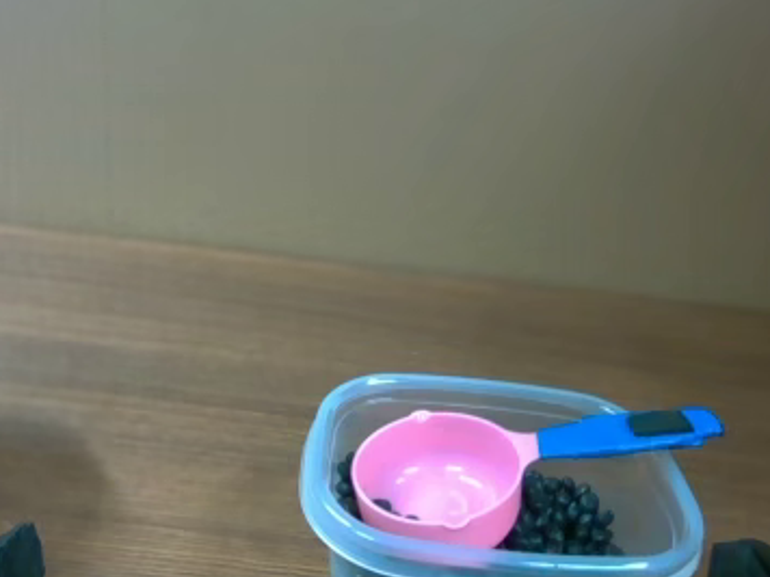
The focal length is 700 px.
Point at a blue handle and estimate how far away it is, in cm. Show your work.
Pixel: (630, 433)
Edge pixels: (538, 441), (721, 425)
Size in the image = sqrt((721 - 538)**2 + (441 - 425)**2) = 184 px
Physical size ~ 8.0 cm
Depth = focal length * physical size / size in the image = 700 * 8.0 / 184 = 30.4 cm
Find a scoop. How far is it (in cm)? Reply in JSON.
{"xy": [442, 463], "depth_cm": 32.3}
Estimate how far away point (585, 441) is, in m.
0.299
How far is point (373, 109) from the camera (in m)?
0.574
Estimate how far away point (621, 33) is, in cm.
54.6
